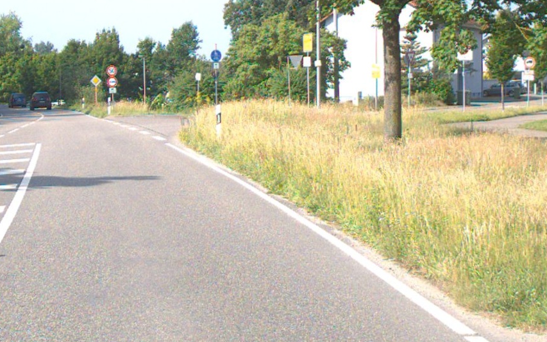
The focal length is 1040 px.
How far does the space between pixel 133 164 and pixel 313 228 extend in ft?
28.4

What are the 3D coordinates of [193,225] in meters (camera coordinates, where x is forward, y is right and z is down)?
(10.81, -0.83, 0.54)

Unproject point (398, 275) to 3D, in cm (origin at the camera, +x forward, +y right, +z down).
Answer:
(828, 97, 77)

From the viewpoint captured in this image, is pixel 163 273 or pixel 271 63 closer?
pixel 163 273

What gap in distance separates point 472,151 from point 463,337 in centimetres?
900

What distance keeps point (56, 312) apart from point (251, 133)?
1310 cm

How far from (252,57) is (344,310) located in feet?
186

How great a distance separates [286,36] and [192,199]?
49727mm

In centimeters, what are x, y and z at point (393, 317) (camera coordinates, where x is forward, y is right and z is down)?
(687, 77, 89)

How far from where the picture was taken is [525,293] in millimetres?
7424

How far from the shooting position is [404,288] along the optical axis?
7.78 meters

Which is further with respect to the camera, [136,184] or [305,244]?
[136,184]

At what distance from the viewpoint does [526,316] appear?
6.93 meters

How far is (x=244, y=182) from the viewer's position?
51.5 ft

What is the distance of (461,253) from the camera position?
8.52 meters

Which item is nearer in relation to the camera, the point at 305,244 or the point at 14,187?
the point at 305,244

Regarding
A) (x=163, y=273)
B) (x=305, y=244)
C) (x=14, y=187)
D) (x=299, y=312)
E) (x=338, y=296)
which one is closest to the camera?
(x=299, y=312)

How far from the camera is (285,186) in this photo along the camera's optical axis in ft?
49.6

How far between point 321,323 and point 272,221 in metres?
4.63

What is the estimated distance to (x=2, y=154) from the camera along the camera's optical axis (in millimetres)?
21087

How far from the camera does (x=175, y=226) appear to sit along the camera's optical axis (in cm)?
1051

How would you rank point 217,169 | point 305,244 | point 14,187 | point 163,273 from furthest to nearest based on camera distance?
point 217,169 → point 14,187 → point 305,244 → point 163,273

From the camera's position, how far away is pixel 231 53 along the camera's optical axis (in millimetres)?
66064
